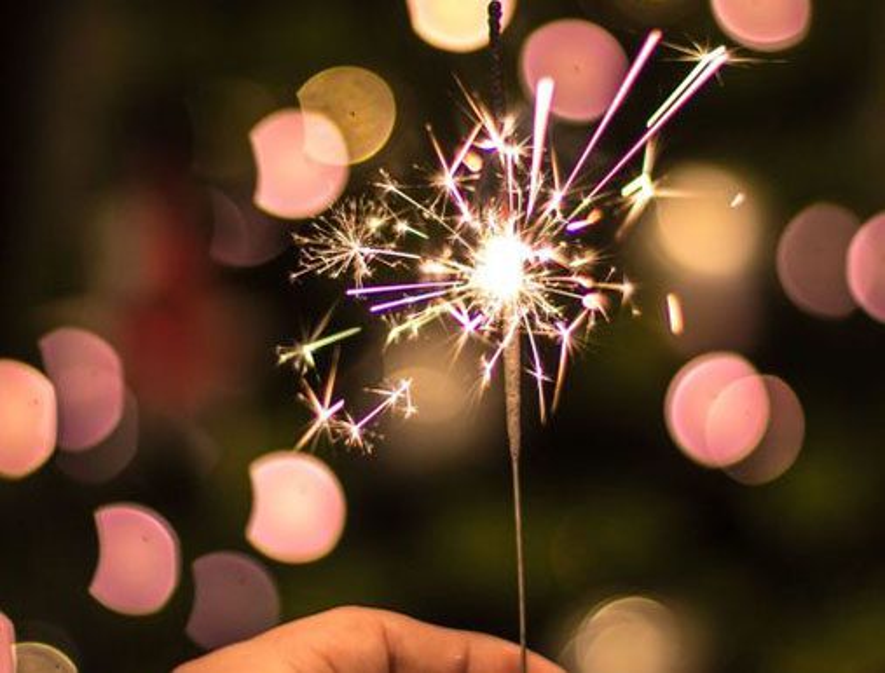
Tell me how far into the scene the sparkler sparks sits, measured from the camera.
A: 60.8 cm
B: 28.5 cm
B
What is the true 3D distance from the sparkler sparks seen at (493, 244) to point (72, 168)?
A: 13.4 cm
B: 9.2 cm
C: 6.3 cm
D: 4.3 cm
B
How far is point (541, 272) to point (540, 231)?
0.9 cm
From this vantage point, how far off is point (540, 231)?
A: 141.4 cm
B: 64.5 cm
C: 29.4 cm
D: 310.2 cm
C
distance camera point (72, 168)
A: 77.2 cm
B: 123.8 cm
C: 30.0 cm
D: 48.2 cm
C
